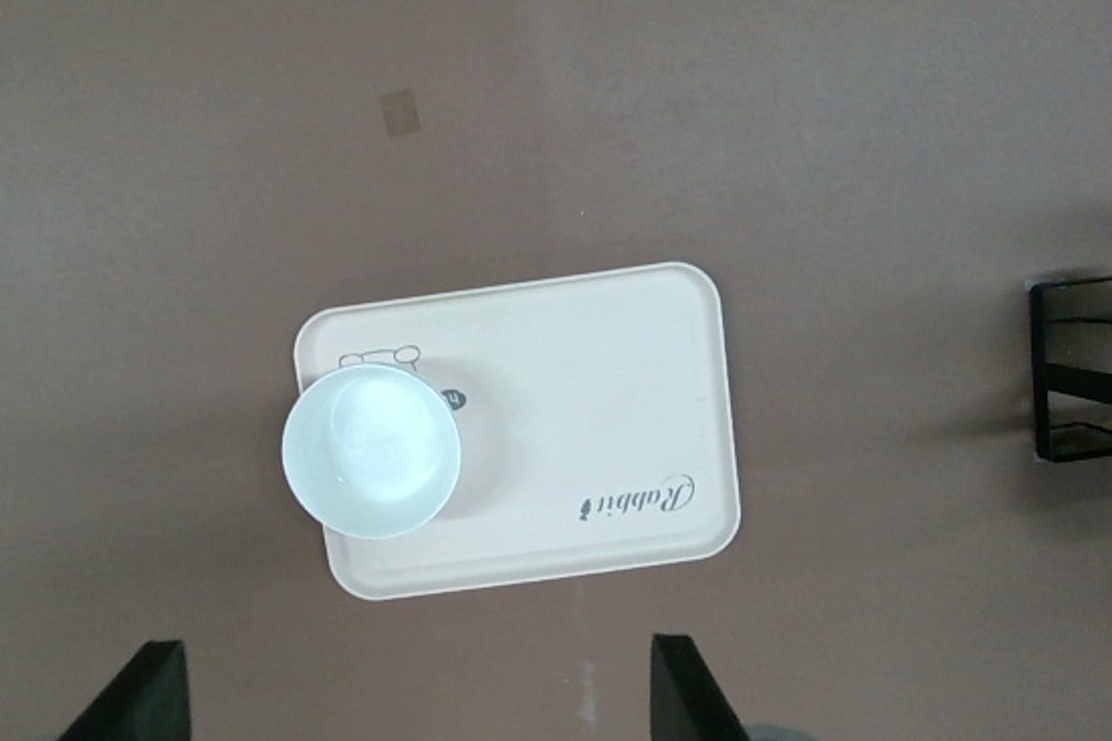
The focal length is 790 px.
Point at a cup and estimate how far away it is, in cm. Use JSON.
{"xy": [370, 437], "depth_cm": 56.1}
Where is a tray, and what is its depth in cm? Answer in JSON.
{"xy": [584, 382], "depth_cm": 57.0}
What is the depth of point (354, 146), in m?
0.551
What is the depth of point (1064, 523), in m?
0.581
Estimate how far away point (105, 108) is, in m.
0.550
